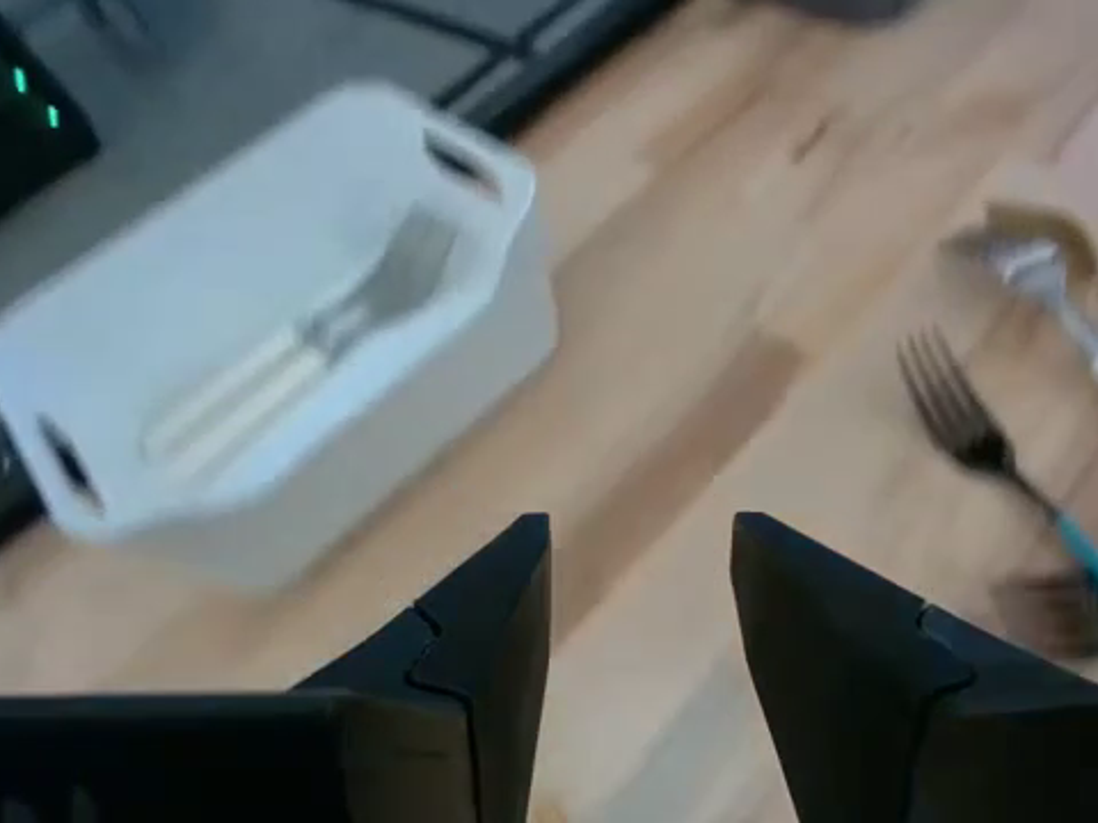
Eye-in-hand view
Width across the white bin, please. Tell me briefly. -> Approximately 19.3 centimeters.
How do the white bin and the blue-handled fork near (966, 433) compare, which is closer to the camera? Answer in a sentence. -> That would be the blue-handled fork.
